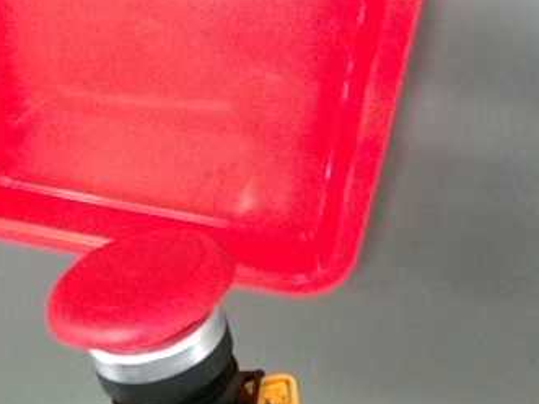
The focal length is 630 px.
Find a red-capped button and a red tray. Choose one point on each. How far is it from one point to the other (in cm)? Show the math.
Red-capped button: at (135, 294), depth ~ 12.1 cm
Red tray: at (153, 31), depth ~ 33.9 cm
Gap across the image ~ 12.4 cm
Depth gap = 33.9 - 12.1 = 21.8 cm
Total distance = sqrt(gap across the image**2 + depth gap**2) = sqrt(12.4**2 + 21.8**2) = 25.1 cm
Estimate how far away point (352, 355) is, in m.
0.44
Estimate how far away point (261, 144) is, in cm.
36.3
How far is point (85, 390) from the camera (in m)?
0.51
